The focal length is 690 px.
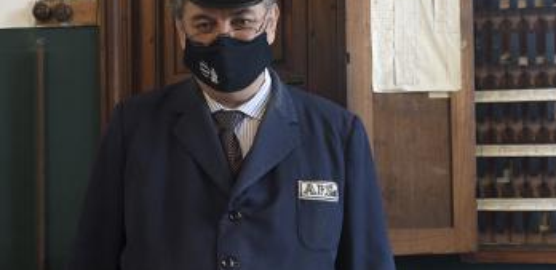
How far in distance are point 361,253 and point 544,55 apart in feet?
3.16

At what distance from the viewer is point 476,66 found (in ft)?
6.74

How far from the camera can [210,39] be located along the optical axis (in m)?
1.37

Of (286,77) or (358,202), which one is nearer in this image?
(358,202)

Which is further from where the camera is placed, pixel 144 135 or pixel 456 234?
pixel 456 234

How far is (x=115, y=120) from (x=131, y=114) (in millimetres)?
37

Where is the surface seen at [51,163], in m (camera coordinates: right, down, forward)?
(-0.70, 0.09, 2.07)

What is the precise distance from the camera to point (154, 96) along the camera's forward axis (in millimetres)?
1503

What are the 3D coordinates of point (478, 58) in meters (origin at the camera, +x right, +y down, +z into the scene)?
(0.55, -0.21, 2.06)

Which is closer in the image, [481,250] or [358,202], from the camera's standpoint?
[358,202]

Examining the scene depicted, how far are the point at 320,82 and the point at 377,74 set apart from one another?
25 centimetres

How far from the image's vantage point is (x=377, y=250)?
1406 millimetres

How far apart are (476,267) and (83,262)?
3.95ft

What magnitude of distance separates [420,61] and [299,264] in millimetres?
785

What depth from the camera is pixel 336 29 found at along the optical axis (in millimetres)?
2096

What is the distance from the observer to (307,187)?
4.50 feet

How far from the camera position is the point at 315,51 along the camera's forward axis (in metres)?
2.11

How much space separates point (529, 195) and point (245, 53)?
3.50 feet

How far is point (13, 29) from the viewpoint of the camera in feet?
6.86

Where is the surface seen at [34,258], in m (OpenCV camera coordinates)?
(-0.76, 0.38, 2.07)

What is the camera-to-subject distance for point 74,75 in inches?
81.9
